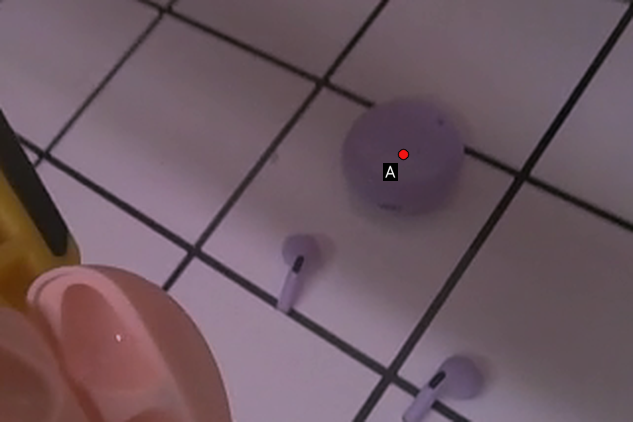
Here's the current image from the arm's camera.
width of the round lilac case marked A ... 1.9 inches
